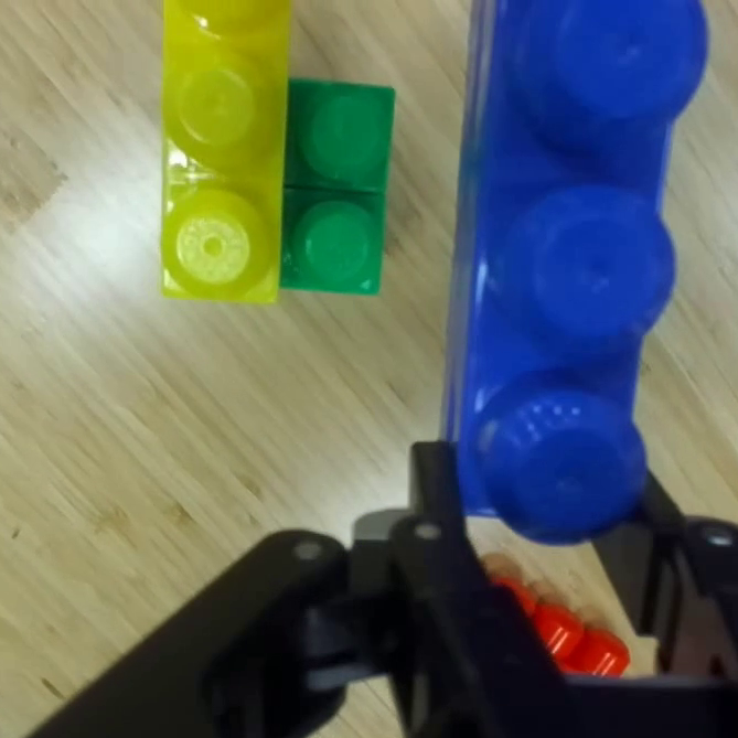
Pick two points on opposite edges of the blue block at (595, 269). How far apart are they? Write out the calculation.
Physical size: about 3.6 cm
Edges: (460, 260), (674, 275)
Size in the image = sqrt((674 - 460)^2 + (275 - 260)^2) = 215 px
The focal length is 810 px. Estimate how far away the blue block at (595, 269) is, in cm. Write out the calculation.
Distance from the camera = focal length * physical size / size in the image = 810 * 3.6 / 215 = 13.6 cm
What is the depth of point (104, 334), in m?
0.382
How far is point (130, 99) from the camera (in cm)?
35.6
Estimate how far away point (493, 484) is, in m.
0.141
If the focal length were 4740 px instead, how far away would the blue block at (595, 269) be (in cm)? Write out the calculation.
Distance from the camera = focal length * physical size / size in the image = 4740 * 3.6 / 215 = 79.4 cm
